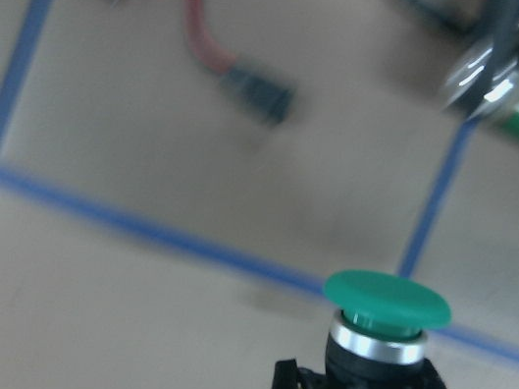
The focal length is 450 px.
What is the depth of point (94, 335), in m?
0.255
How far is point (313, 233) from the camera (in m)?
0.261
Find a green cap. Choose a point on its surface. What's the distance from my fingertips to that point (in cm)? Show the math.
Where the fingertips would meet: at (351, 387), depth ≈ 16.0 cm
Green cap: at (387, 305), depth ≈ 13.6 cm
Ahead = object depth - fingertip depth = 13.6 - 16.0 = -2.4 cm
Right of the fingertips ≈ 0.9 cm
Down from the fingertips ≈ -3.3 cm
Total distance = √(ahead² + right² + down²) = √((-2.4)² + 0.9² + (-3.3)²) = 4.2 cm
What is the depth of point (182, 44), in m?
0.239
